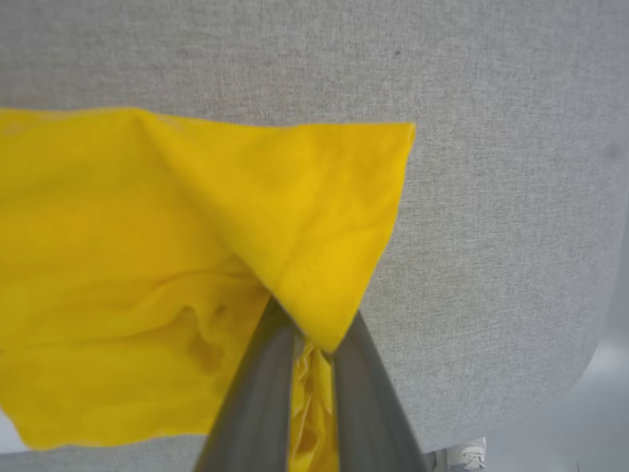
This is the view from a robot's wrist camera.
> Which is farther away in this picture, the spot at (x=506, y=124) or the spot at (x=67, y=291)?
The spot at (x=506, y=124).
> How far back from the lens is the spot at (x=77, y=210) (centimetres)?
10.4cm.
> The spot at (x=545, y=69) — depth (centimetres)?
15.4cm.
